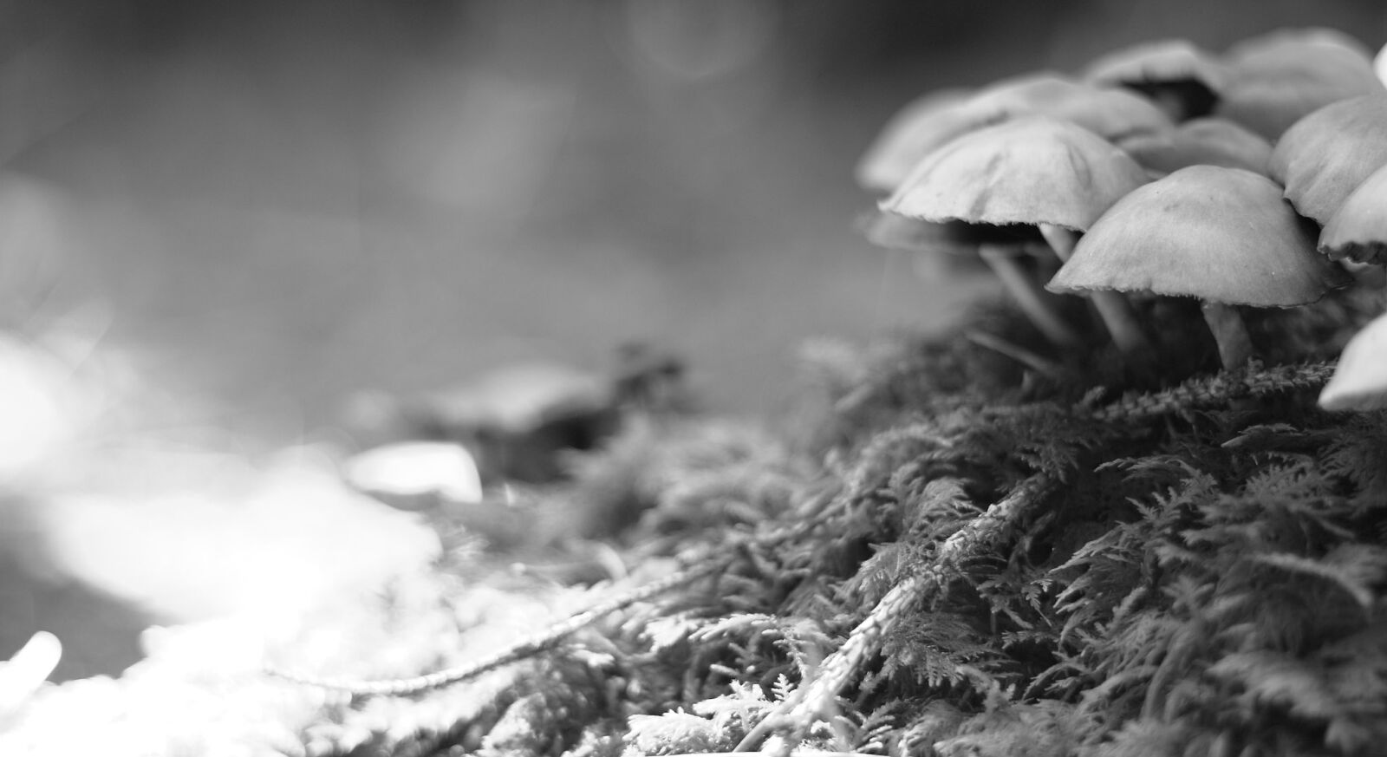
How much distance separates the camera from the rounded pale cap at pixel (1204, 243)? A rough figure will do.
9 cm
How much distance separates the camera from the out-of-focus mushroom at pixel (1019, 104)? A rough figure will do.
12 cm
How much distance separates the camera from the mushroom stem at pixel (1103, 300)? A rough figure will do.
11 cm
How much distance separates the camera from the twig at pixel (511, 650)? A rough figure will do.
10 cm
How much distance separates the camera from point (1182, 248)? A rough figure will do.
9 cm
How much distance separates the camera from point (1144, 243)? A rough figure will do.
9 cm
